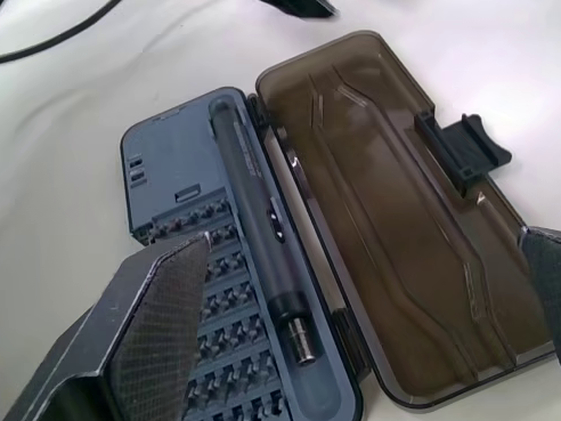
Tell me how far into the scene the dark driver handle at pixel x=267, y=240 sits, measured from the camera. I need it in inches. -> 8.1 inches.
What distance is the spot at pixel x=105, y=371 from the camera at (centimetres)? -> 5.6 centimetres.
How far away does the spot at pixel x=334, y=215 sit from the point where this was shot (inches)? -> 8.6 inches.
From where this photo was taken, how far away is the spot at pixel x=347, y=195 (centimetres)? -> 22.2 centimetres.
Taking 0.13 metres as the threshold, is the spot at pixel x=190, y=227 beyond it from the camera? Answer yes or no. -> Yes.
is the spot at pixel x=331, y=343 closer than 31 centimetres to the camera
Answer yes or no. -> Yes.
